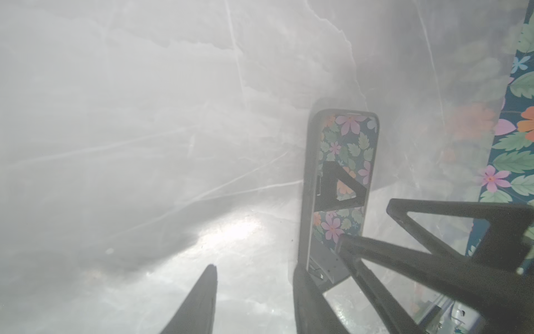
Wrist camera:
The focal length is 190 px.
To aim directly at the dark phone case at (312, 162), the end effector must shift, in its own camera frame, up.
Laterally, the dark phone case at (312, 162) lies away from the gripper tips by 4.5 centimetres to the right.
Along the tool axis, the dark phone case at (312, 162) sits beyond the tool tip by 6.9 centimetres.
